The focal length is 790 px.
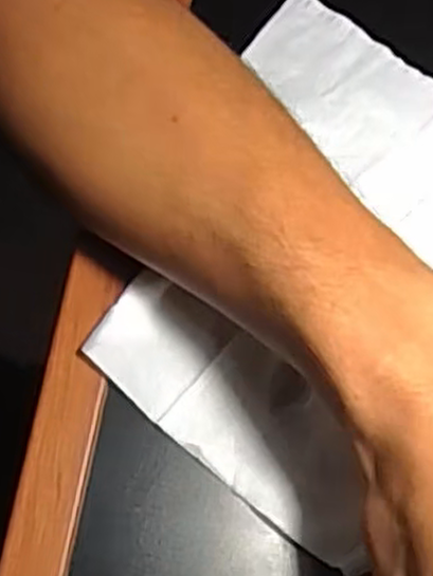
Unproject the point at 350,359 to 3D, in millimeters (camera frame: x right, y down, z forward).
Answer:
(38, 21, 230)

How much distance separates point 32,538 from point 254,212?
13.8 centimetres

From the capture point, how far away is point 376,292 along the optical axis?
23.7 cm

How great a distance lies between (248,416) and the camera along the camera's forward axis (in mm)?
297

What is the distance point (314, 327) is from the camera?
9.24 inches

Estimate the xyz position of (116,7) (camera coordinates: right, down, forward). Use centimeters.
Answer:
(-3.3, -9.1, 27.3)

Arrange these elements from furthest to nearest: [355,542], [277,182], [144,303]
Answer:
[144,303]
[355,542]
[277,182]

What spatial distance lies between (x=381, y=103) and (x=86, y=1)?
0.131 meters

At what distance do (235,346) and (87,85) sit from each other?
109mm

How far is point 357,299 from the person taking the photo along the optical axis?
9.26 inches

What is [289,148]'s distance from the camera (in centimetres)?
25.9

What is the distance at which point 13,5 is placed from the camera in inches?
10.90

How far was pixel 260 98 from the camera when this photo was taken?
0.273 m

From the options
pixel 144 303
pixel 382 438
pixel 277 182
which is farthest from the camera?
pixel 144 303

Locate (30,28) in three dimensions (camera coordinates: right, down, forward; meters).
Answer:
(-0.063, -0.086, 0.275)

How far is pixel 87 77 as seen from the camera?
0.882 feet

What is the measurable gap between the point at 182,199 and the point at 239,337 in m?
0.071

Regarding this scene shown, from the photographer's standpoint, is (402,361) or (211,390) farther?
(211,390)

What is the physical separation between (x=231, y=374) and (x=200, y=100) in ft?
0.332

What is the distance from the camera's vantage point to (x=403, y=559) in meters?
0.215

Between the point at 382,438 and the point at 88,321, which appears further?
the point at 88,321

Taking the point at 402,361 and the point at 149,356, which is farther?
the point at 149,356

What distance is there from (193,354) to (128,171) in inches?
3.03
